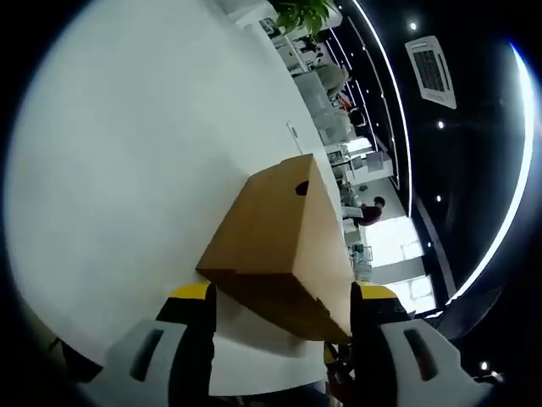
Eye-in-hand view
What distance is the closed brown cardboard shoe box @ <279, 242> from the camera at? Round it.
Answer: 0.1 m
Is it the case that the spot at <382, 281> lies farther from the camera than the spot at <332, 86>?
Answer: yes
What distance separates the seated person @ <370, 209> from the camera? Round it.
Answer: 3.2 m
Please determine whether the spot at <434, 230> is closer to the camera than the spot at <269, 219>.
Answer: no
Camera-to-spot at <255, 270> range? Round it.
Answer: 0.1 m
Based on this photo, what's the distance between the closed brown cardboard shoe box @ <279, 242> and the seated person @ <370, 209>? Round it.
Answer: 3.6 m
